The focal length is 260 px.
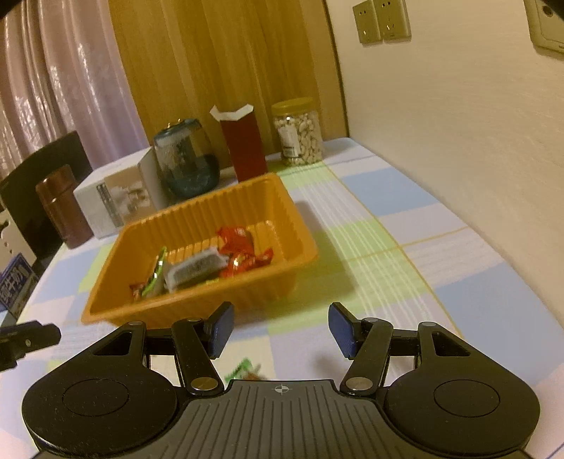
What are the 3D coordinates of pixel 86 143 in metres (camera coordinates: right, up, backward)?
(-1.192, 0.615, -1.202)

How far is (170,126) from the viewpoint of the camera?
47.4 cm

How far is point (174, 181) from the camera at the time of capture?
519 mm

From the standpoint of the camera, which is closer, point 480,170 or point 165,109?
point 480,170

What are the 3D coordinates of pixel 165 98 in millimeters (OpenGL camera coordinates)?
(-276, 345, -517)

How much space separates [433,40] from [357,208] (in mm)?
282

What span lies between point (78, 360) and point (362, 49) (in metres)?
0.596

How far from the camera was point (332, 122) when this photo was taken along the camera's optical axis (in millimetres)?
631

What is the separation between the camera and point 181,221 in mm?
393

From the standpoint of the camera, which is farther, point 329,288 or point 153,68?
point 153,68

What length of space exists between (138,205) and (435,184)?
565mm

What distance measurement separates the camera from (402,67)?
1.066 feet

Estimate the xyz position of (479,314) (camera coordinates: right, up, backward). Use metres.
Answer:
(0.197, -0.070, -0.203)

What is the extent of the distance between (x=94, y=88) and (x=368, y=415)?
5.655 feet

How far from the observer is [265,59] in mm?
510

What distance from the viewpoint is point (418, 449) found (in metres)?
0.034

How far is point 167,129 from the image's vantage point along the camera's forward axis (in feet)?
1.553

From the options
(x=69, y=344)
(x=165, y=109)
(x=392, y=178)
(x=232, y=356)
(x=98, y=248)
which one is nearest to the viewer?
(x=232, y=356)

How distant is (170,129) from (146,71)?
7.64 inches

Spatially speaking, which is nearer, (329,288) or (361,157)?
(329,288)

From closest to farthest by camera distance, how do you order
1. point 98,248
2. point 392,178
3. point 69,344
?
point 69,344, point 392,178, point 98,248

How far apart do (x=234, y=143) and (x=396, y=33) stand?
366 mm

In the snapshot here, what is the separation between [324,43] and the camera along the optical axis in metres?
0.502
